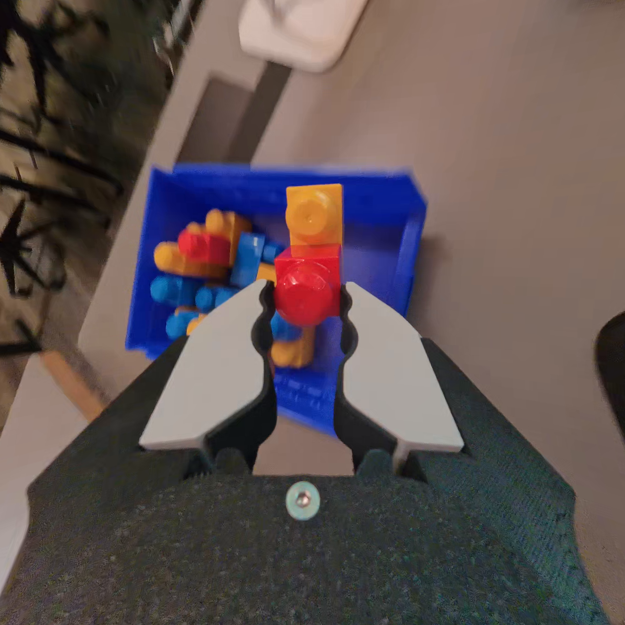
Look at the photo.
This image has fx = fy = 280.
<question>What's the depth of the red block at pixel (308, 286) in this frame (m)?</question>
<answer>0.119</answer>
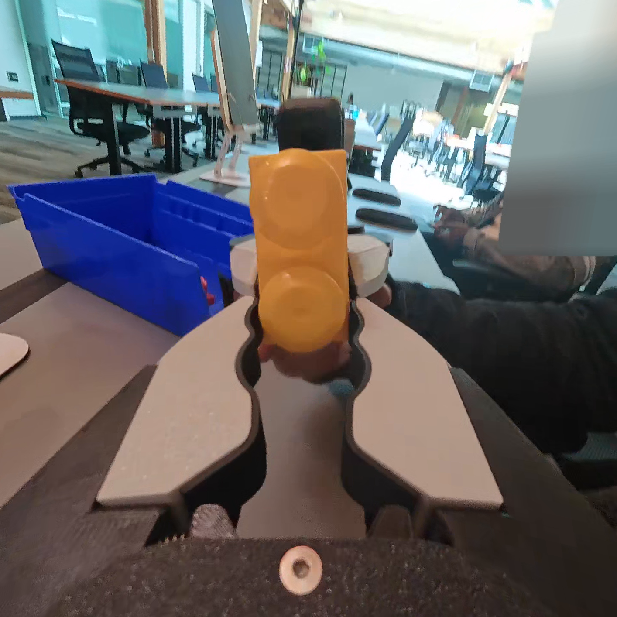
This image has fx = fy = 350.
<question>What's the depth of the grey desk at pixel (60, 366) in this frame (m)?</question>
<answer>0.320</answer>
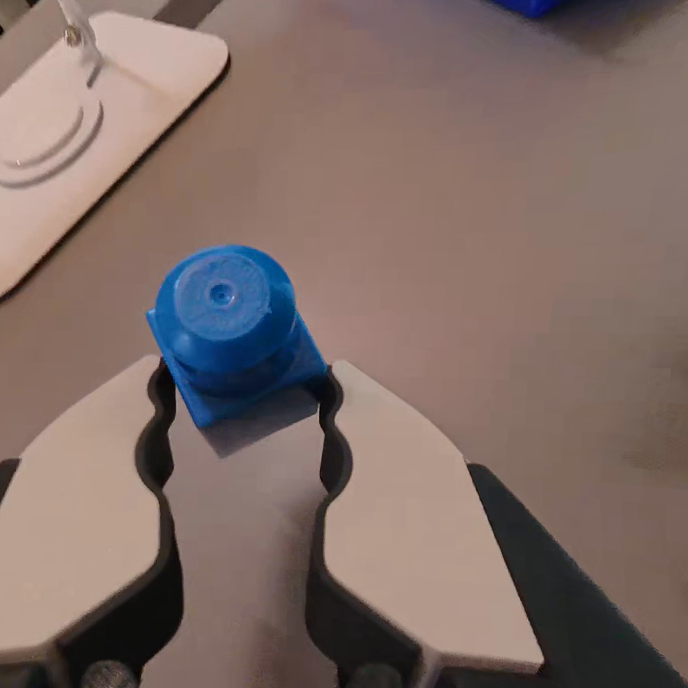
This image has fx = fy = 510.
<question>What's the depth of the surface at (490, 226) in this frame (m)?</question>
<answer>0.232</answer>
